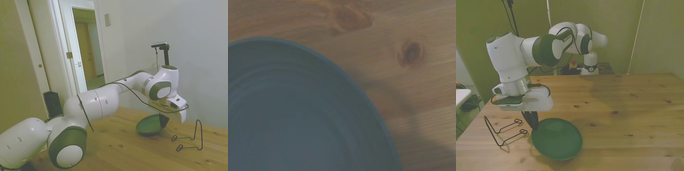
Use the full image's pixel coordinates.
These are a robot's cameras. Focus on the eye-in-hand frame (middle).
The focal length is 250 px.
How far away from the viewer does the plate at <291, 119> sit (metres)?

0.218 metres.

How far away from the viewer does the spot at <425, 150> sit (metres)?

0.194 metres.

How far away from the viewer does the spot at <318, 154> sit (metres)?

0.209 metres.

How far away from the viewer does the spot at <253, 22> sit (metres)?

0.240 metres.

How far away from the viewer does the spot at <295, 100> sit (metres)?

0.220 metres.

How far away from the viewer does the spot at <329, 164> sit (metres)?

0.206 metres.

